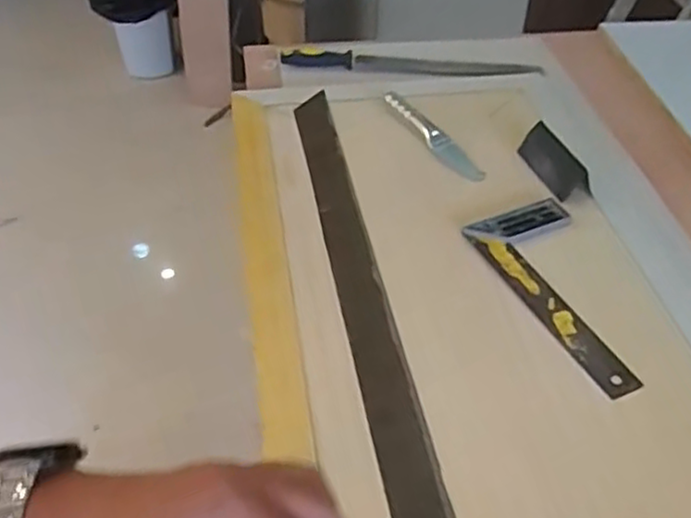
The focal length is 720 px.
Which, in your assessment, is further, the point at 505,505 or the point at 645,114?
the point at 645,114

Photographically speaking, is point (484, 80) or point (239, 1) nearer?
point (484, 80)

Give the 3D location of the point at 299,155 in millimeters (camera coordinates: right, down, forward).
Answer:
(-60, -134, 928)

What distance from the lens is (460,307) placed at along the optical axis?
29.05 inches

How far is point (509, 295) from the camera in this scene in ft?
2.470

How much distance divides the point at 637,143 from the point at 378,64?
15.72 inches

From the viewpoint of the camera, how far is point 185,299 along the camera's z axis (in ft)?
7.876

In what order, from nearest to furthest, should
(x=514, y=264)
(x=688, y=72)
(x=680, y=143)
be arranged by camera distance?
(x=514, y=264) → (x=680, y=143) → (x=688, y=72)

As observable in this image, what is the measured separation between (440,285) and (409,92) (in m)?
0.400

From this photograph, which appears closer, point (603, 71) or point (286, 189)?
point (286, 189)

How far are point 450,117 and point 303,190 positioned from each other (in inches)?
10.41

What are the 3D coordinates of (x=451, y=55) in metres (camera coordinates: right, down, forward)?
(0.170, -0.326, 1.145)

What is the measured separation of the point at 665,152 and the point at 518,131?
199 mm

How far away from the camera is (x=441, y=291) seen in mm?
751

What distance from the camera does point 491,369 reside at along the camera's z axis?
2.231 ft

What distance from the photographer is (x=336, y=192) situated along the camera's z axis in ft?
2.819

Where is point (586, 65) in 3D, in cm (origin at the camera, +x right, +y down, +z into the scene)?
(37.3, -29.9, 110.4)

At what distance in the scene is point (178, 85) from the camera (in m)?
2.517

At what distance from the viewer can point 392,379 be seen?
0.660 m

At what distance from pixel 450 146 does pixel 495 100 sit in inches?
5.54

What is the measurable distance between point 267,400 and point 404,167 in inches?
13.93

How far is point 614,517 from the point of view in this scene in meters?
0.573

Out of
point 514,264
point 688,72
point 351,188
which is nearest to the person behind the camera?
point 514,264
